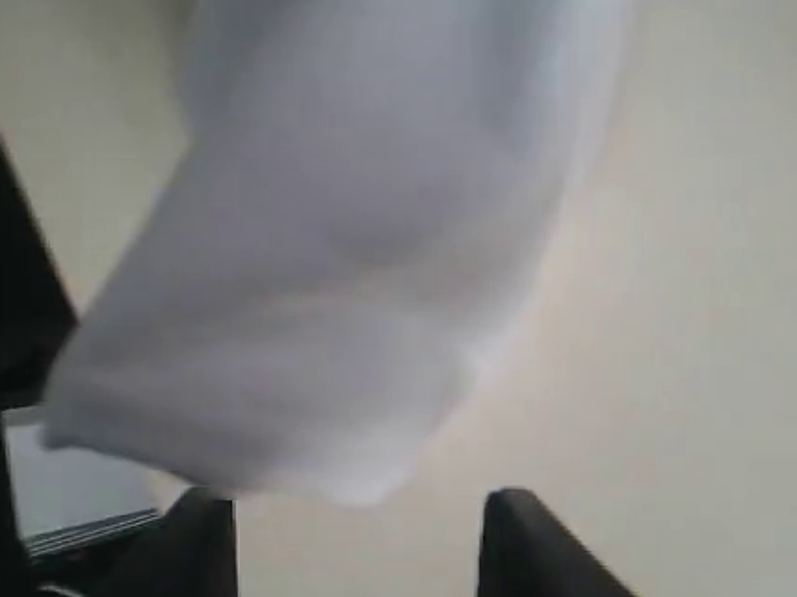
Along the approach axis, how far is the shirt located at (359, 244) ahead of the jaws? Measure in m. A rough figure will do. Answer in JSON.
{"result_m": 0.07}
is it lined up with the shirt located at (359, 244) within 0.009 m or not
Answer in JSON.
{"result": false}
